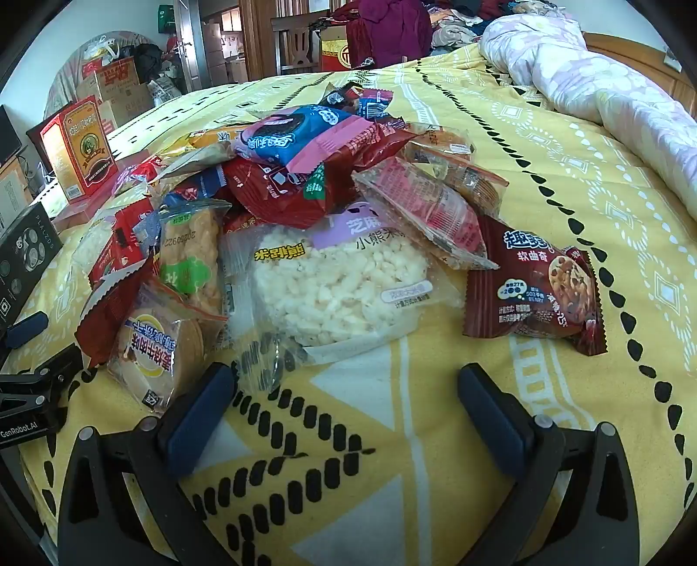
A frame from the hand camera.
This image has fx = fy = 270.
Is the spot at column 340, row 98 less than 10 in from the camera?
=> yes
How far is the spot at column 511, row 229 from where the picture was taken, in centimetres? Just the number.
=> 11.4
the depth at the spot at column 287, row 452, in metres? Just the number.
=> 0.076
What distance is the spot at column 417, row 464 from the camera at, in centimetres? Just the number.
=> 7.1
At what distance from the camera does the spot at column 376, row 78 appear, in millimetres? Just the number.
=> 620
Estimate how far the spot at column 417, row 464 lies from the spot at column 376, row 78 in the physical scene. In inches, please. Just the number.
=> 35.0
